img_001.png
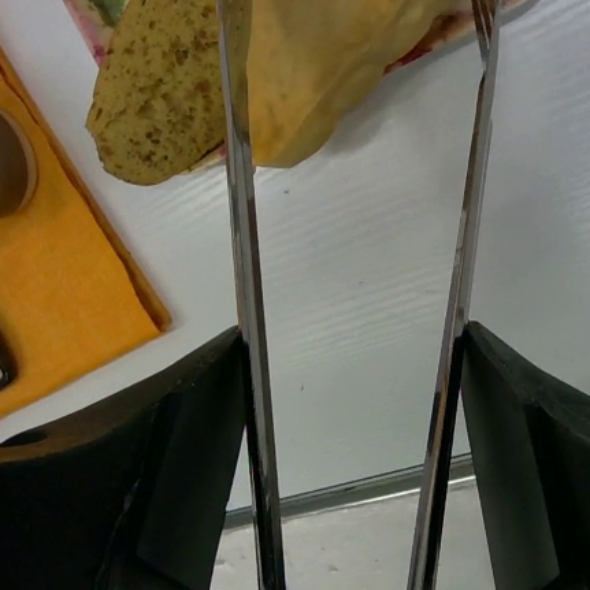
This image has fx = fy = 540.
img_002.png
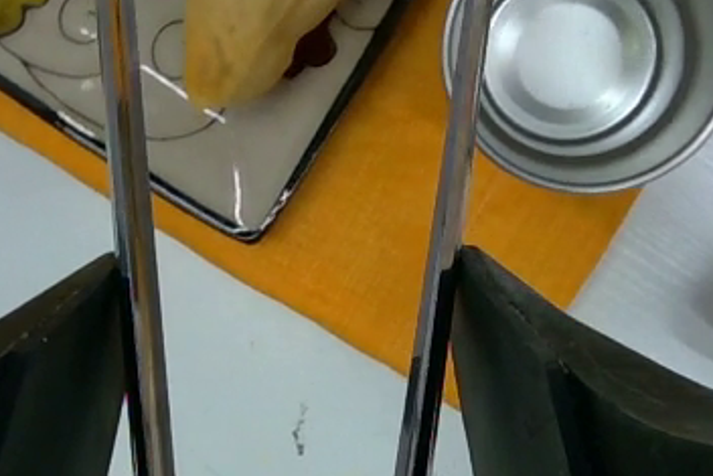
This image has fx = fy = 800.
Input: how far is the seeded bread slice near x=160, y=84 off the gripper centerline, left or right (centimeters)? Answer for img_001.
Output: It comes to 8.7 cm left.
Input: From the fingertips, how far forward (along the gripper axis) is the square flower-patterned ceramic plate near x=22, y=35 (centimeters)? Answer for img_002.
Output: 16.6 cm.
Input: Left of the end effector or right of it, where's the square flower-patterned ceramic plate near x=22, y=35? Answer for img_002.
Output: Left, that's it.
